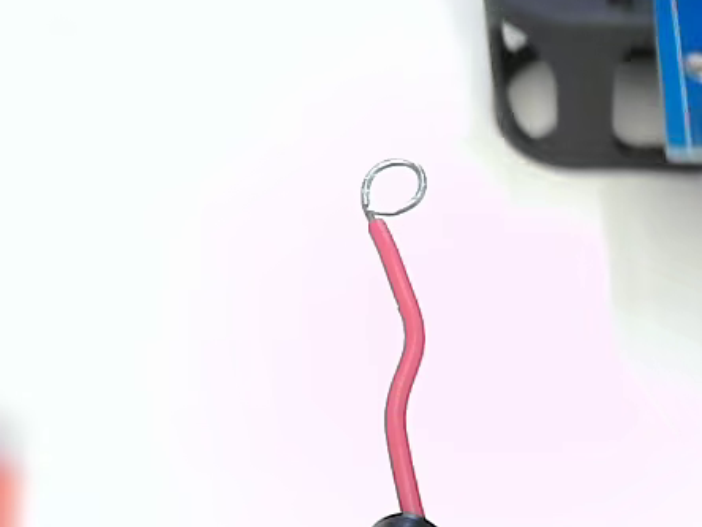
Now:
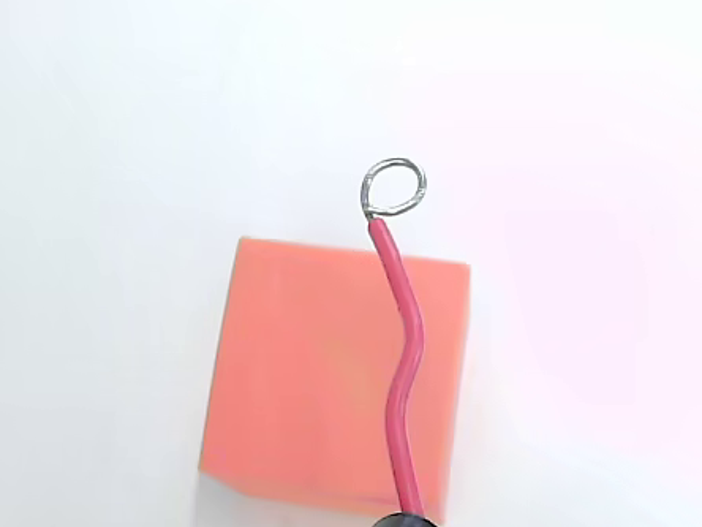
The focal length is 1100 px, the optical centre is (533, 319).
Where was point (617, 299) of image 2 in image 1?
[121, 433]
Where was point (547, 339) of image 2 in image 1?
[75, 467]
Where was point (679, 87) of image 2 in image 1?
[177, 269]
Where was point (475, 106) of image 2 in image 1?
[42, 311]
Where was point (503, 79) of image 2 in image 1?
[61, 288]
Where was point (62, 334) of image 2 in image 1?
out of view
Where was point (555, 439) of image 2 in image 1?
out of view
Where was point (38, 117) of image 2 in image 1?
out of view
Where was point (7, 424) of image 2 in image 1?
out of view
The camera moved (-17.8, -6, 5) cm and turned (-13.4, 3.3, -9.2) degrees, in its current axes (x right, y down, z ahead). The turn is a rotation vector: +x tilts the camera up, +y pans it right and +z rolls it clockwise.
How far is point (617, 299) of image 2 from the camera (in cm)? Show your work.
In image 1: (121, 433)
Lens distortion: too large to triangulate
Estimated depth ≈ 28.2 cm
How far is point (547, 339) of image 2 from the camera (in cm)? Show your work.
In image 1: (75, 467)
Lens distortion: too large to triangulate
Estimated depth ≈ 27.7 cm
